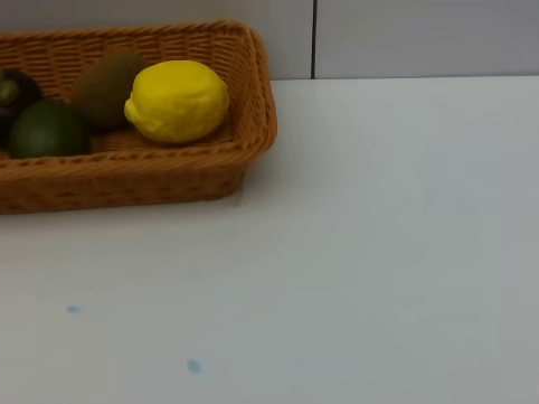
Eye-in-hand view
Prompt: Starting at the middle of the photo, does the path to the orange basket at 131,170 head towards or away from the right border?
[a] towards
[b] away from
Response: b

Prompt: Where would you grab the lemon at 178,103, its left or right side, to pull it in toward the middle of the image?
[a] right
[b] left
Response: a

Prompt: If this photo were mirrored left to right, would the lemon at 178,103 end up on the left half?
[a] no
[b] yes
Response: a

